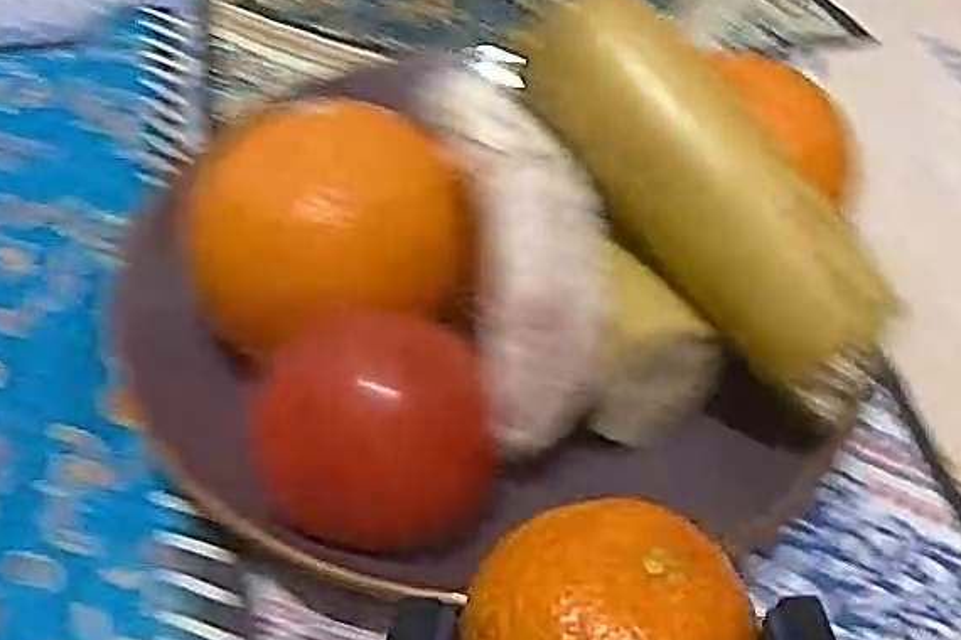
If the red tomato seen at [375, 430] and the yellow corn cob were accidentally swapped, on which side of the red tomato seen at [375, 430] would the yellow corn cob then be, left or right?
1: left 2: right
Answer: 1
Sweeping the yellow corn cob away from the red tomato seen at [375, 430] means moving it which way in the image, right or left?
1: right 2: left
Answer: 1
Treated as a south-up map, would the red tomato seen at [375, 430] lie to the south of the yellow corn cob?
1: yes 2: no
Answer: 2
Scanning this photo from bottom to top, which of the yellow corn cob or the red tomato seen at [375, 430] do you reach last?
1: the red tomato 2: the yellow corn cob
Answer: 2
